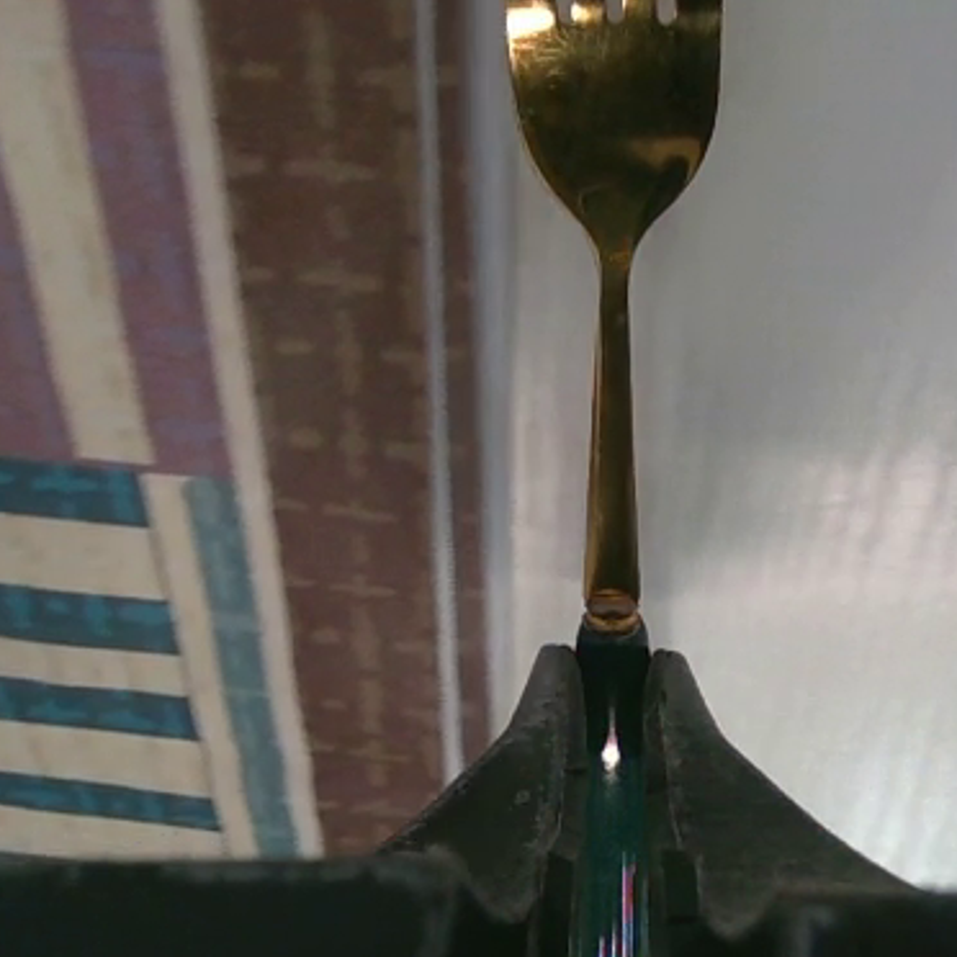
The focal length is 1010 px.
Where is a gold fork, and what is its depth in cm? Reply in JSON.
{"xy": [618, 91], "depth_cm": 11.6}
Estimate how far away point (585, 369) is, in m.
0.143
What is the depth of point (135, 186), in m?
0.133
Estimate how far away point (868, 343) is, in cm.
13.7
